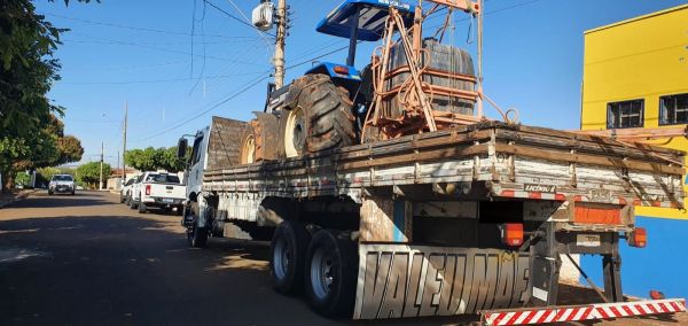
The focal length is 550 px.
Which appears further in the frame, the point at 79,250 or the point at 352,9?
the point at 79,250

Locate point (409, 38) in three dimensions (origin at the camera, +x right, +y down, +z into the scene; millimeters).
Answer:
(860, -1623, 7234)

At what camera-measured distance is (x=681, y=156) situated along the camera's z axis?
227 inches

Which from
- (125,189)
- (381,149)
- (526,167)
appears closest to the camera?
(526,167)

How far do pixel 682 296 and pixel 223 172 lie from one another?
8186 mm

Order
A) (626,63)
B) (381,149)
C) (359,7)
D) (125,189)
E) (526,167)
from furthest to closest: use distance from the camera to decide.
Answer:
(125,189) > (626,63) > (359,7) > (381,149) > (526,167)

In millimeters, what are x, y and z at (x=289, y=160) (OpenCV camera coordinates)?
(-751, -40, 7645)

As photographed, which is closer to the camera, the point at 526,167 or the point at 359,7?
the point at 526,167

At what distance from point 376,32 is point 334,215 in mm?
4087

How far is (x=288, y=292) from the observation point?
25.4 ft

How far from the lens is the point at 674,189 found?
225 inches

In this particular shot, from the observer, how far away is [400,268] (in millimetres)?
5797

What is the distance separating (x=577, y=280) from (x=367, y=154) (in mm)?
5806

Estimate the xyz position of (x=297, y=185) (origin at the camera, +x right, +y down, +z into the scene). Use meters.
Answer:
(-0.62, 0.30, 7.44)

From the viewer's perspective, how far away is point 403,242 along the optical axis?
19.6ft

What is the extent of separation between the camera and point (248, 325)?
6.19 m

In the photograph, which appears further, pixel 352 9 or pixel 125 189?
pixel 125 189

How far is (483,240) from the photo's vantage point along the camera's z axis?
18.6 feet

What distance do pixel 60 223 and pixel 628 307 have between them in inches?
741

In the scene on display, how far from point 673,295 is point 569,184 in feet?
18.3

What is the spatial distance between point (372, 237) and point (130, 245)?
31.3 ft

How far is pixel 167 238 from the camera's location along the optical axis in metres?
15.4

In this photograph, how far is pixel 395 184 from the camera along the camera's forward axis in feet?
17.8
